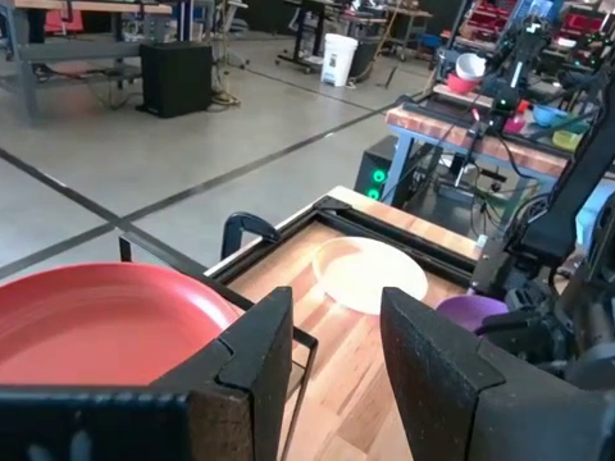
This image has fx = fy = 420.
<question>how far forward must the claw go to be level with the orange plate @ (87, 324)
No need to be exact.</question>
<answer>The forward distance from the fingertips along the approach axis to the orange plate @ (87, 324) is 6 in.</answer>
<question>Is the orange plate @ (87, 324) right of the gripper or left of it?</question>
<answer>From the hand's current position, the orange plate @ (87, 324) is to the left.</answer>
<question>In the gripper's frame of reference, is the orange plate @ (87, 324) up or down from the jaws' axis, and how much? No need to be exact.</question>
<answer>The up/down offset of the orange plate @ (87, 324) from the tool axis, in the gripper frame, is 4 in down.</answer>
